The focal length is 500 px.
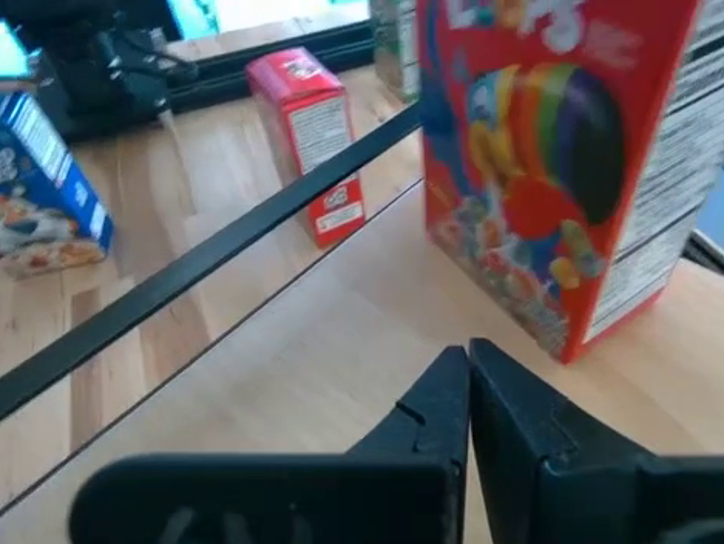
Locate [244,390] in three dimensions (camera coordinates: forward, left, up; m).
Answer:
(0.153, 0.034, -0.035)

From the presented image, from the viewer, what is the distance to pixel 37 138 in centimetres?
35.8

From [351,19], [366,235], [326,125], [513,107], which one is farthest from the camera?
[351,19]

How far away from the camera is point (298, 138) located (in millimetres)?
326

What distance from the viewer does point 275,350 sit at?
0.529 ft

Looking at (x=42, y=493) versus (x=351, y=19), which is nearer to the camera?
(x=42, y=493)

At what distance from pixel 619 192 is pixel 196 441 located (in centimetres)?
12.6

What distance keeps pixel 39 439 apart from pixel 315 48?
478 millimetres

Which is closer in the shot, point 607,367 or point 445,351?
point 445,351

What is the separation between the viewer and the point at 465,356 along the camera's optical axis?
91 mm

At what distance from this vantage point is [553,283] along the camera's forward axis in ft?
0.429

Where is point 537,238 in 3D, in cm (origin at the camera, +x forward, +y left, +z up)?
(12.8, -4.6, 0.9)

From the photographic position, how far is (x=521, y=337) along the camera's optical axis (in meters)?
0.151

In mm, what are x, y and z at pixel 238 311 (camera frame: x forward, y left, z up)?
(368, 86, -28)

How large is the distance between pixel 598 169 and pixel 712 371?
0.260 feet

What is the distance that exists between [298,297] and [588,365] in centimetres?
9.6

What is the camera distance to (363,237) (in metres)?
0.190

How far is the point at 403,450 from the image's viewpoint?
0.196 ft

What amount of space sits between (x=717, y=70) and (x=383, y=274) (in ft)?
0.373

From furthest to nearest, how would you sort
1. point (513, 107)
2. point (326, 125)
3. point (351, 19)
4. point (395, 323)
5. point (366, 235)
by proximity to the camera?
1. point (351, 19)
2. point (326, 125)
3. point (366, 235)
4. point (395, 323)
5. point (513, 107)

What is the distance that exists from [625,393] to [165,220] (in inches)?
15.69

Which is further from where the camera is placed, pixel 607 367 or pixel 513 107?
pixel 607 367

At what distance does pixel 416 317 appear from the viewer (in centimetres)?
16.2
